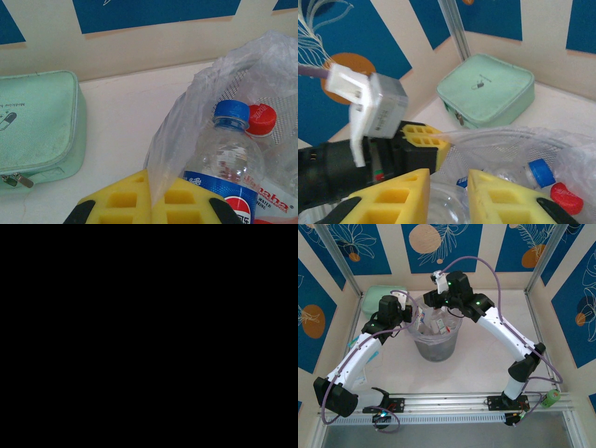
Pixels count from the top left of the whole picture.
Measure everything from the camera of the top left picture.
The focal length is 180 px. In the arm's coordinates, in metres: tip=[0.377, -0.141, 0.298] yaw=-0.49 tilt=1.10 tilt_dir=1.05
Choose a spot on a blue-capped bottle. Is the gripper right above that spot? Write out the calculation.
Blue-capped bottle: pixel (228, 163)
Going straight down, the gripper lands at: (152, 180)
Gap right in the picture ~ 0.060 m
Gap up in the picture ~ 0.024 m
Picture right, in the arm's axes = (cos(yaw), sin(yaw)) = (cos(-0.49), sin(-0.49)) = (0.882, -0.471)
Picture up, in the arm's axes = (-sin(yaw), cos(yaw)) = (0.471, 0.882)
Move = gap right * picture right + gap up * picture up = 0.060 * (0.882, -0.471) + 0.024 * (0.471, 0.882) = (0.064, -0.007) m
Goal = tip + move = (0.377, -0.141) + (0.064, -0.007) = (0.441, -0.148) m
Length of the move = sqrt(0.064**2 + (-0.007)**2) = 0.064 m
Lined up (within 0.02 m)? 0.064 >= 0.02, so no
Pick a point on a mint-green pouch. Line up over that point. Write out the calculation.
Mint-green pouch: pixel (37, 121)
Going straight down, the gripper lands at: (152, 180)
Gap right in the picture ~ -0.202 m
Gap up in the picture ~ 0.162 m
Picture right, in the arm's axes = (cos(yaw), sin(yaw)) = (cos(-0.49), sin(-0.49)) = (0.882, -0.471)
Picture up, in the arm's axes = (-sin(yaw), cos(yaw)) = (0.471, 0.882)
Move = gap right * picture right + gap up * picture up = -0.202 * (0.882, -0.471) + 0.162 * (0.471, 0.882) = (-0.102, 0.238) m
Goal = tip + move = (0.377, -0.141) + (-0.102, 0.238) = (0.275, 0.097) m
Length of the move = sqrt((-0.102)**2 + 0.238**2) = 0.259 m
Lined up to begin with (within 0.02 m)? 0.259 >= 0.02, so no
